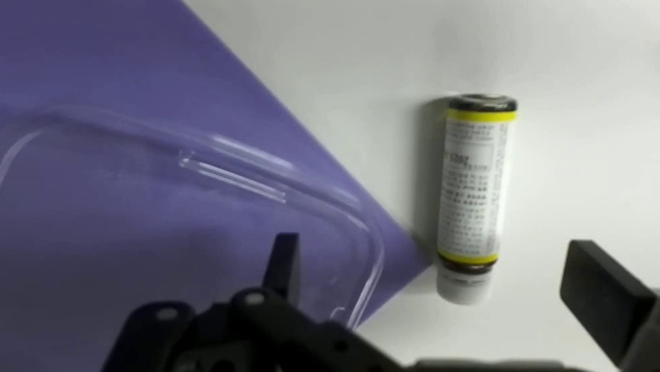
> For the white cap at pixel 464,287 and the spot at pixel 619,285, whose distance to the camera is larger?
The white cap at pixel 464,287
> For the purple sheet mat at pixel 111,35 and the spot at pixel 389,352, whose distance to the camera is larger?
The spot at pixel 389,352
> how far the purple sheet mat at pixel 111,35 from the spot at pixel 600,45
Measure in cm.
17.5 centimeters
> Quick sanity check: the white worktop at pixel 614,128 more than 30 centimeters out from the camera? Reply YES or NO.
NO
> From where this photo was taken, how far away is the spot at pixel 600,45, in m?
0.180 meters
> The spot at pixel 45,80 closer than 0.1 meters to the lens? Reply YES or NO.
NO
